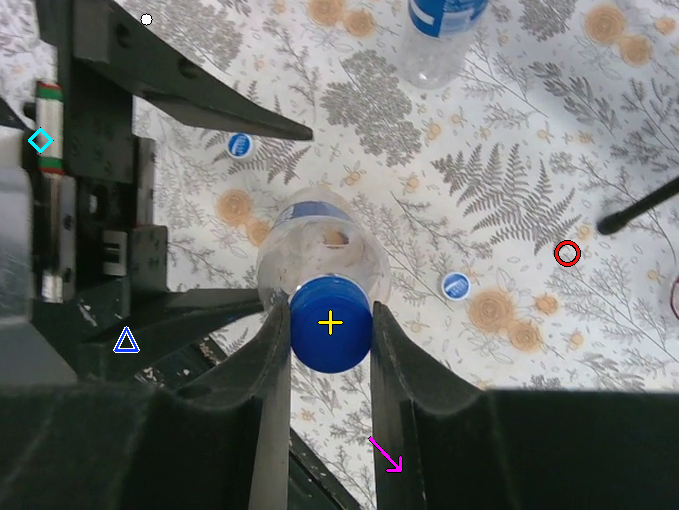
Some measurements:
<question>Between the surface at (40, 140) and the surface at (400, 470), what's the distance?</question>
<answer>15.6 cm.</answer>
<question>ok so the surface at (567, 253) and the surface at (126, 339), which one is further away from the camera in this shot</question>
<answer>The surface at (567, 253).</answer>
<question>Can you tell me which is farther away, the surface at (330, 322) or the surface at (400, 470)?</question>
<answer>The surface at (330, 322).</answer>
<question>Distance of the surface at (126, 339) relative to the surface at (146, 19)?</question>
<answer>44.9 cm.</answer>
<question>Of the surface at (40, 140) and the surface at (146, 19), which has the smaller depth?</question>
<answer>The surface at (40, 140).</answer>
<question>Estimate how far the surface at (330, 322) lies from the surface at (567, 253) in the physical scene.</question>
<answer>36.8 cm.</answer>
